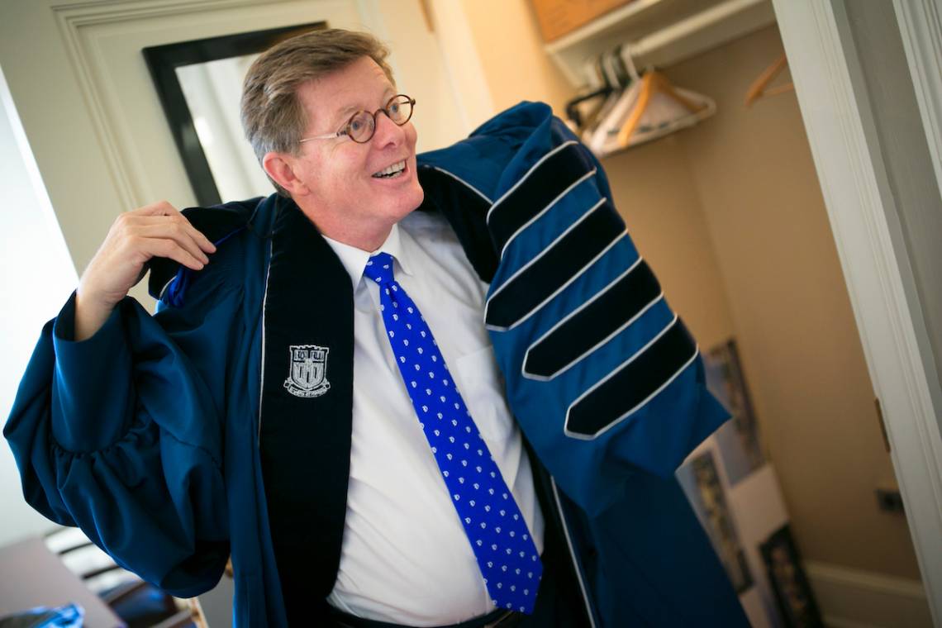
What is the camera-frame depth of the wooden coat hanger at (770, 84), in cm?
176.8
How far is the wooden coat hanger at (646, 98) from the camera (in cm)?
197.8
